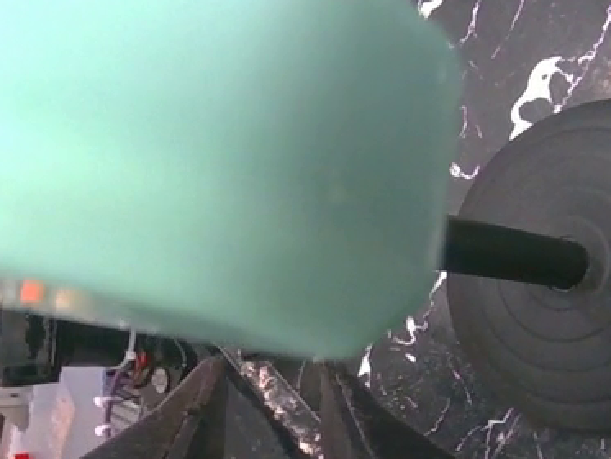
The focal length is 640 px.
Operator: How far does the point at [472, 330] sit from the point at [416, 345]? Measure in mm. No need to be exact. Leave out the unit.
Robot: 32
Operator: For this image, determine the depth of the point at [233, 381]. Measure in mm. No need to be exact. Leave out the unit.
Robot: 425
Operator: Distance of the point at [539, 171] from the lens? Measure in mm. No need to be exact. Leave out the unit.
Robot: 245
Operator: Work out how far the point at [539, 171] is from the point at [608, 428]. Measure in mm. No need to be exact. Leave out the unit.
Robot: 95
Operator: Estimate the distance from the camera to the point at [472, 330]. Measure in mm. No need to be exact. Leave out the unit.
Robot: 267
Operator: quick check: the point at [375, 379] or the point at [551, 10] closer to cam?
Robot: point at [551, 10]
